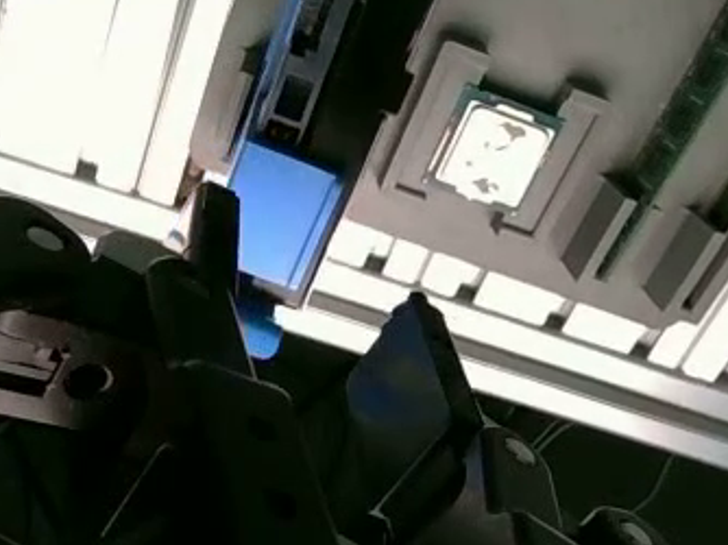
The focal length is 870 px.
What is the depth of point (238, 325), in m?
0.12
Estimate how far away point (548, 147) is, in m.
0.30
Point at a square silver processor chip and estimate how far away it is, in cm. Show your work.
Location: (493, 151)
Edge pixels: (469, 197), (515, 105)
Apparent size = √((515 − 469)² + (197 − 105)²) = 103 px
Physical size ≈ 3.5 cm
Depth = focal length × physical size ÷ apparent size = 870 × 3.5 ÷ 103 = 29.6 cm
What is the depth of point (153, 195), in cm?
34.0
